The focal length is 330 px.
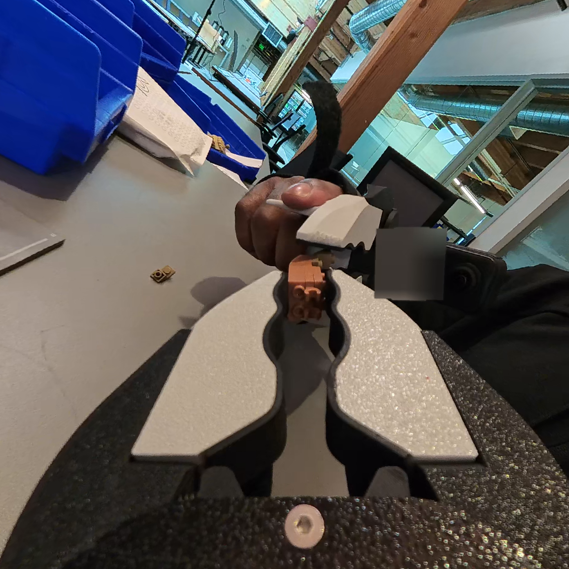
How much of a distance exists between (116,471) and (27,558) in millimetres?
15

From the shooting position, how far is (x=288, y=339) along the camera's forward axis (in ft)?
1.036

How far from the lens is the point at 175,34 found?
2.215ft

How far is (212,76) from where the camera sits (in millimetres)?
4333

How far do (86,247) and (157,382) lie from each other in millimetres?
196

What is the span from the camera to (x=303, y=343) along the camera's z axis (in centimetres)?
32.9

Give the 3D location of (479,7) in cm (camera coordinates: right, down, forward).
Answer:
(222.0, -309.5, 372.7)

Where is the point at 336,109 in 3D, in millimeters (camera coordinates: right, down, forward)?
(27, -88, 171)

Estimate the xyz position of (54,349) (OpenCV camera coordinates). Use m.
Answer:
(-0.110, 0.033, 0.167)

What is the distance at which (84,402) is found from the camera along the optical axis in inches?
6.11

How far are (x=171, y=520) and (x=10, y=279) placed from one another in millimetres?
184

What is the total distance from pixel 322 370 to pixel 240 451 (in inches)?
10.04

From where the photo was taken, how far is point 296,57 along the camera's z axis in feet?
16.853

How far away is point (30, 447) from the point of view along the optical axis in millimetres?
130

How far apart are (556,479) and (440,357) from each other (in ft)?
0.109

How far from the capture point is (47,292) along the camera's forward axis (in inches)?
7.47

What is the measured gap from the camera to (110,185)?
321mm

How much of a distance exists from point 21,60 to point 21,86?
16mm
